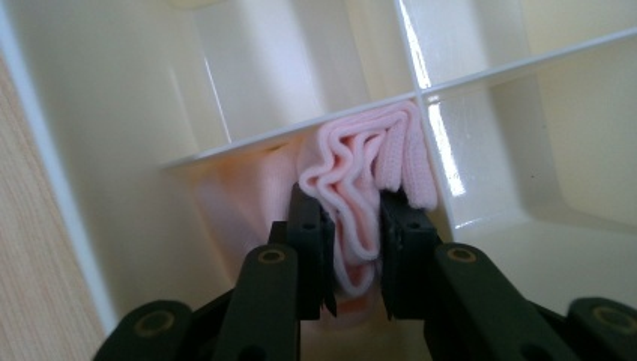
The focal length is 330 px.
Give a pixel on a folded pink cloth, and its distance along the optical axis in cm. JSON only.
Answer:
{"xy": [364, 170], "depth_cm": 8.7}

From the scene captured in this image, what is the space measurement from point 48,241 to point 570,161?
0.667ft

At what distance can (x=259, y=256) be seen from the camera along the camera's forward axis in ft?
0.225

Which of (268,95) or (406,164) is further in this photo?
(268,95)

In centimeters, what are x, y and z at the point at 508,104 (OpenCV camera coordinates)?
(7.4, -2.9, 12.6)

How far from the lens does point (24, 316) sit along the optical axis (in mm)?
132

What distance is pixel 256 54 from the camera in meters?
0.123

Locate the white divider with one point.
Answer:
(248, 139)

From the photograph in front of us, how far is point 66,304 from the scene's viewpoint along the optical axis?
132 millimetres

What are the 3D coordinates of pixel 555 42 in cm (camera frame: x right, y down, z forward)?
(8.7, -5.0, 11.9)

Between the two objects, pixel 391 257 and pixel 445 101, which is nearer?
pixel 391 257

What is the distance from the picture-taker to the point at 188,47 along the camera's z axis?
0.396 ft

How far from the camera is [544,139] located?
0.126 metres

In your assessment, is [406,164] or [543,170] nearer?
[406,164]

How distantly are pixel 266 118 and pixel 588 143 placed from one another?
11.3cm

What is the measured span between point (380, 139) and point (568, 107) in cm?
7.7

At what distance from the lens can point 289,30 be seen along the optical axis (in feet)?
0.401

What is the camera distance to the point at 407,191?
8.7 cm

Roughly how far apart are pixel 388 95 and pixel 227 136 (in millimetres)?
63
